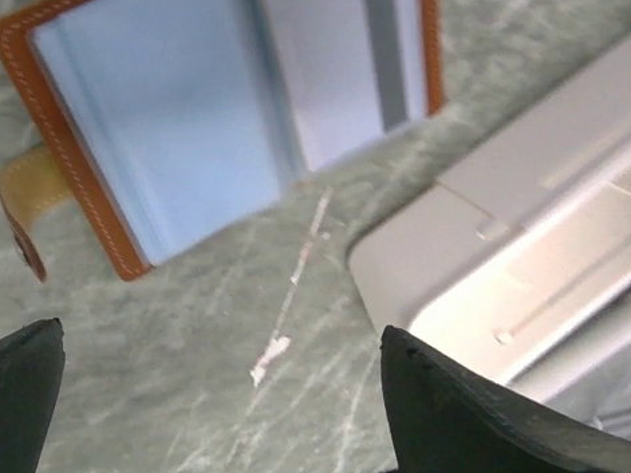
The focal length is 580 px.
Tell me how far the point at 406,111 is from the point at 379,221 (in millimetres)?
66

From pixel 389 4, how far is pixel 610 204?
199 mm

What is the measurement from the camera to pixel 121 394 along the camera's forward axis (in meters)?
0.255

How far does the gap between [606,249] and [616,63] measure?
0.311 feet

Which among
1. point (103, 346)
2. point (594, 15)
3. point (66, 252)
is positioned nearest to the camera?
point (66, 252)

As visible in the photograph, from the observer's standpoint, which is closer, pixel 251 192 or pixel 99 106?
pixel 99 106

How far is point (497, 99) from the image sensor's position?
0.967 ft

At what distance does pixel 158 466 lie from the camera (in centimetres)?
29.5

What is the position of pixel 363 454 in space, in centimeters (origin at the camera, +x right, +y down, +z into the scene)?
(3.3, 15.3, 40.5)

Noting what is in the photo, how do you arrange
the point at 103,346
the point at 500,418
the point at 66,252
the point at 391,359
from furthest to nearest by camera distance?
the point at 103,346, the point at 66,252, the point at 391,359, the point at 500,418

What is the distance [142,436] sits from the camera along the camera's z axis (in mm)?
276

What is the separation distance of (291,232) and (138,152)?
9.2 centimetres

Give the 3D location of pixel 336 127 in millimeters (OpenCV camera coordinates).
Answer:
(7, -42, 229)

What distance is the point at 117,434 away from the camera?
266 millimetres

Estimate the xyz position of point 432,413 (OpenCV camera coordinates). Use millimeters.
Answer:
(22, 33, 110)

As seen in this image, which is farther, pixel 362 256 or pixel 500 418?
pixel 362 256

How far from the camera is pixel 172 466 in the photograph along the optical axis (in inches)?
11.85

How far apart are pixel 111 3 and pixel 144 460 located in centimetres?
22.2

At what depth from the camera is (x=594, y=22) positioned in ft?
1.003

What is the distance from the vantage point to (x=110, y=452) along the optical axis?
0.887ft

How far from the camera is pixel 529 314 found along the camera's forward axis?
31.4 cm

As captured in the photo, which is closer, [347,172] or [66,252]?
[66,252]

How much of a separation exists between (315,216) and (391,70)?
72 mm
